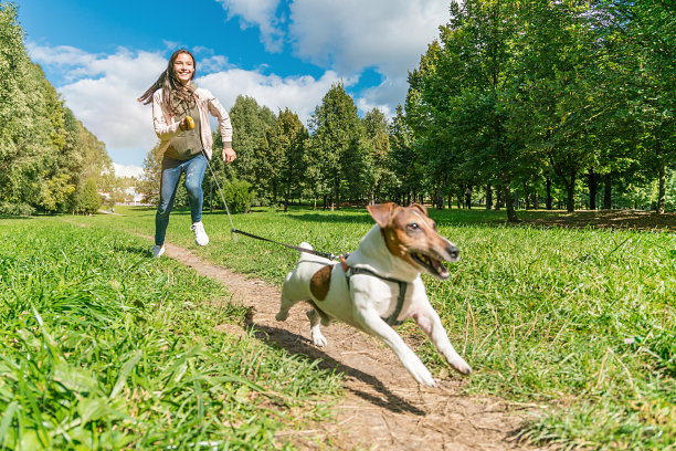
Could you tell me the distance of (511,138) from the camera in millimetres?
13195

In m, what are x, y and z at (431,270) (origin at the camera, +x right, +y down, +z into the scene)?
(0.56, 0.27, 2.04)

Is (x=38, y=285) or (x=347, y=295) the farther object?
(x=38, y=285)

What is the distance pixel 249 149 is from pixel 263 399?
40354 mm

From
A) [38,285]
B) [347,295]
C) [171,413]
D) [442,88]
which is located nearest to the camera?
[171,413]

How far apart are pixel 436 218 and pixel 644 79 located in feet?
36.4

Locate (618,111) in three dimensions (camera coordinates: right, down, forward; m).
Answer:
(7.76, -3.17, 9.48)

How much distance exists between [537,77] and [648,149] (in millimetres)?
7284

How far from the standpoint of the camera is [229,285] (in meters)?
5.14

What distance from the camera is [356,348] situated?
3.08m

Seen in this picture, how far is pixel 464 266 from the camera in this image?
14.7ft

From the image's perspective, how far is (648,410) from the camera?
1821mm

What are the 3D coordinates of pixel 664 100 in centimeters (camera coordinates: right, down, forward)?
(855, -329, 896)

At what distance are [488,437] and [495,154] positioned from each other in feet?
49.8

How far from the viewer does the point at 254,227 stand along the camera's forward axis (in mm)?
13359

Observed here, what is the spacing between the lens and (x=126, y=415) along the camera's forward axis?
154 cm

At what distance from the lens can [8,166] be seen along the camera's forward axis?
75.8 ft

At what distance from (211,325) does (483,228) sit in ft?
25.0

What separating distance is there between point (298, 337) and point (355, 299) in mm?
1317

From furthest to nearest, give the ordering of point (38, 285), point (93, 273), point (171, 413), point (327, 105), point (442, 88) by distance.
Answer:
1. point (327, 105)
2. point (442, 88)
3. point (93, 273)
4. point (38, 285)
5. point (171, 413)

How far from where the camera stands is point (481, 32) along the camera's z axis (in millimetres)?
15703

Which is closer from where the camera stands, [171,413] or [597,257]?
[171,413]

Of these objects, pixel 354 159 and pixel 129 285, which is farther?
pixel 354 159
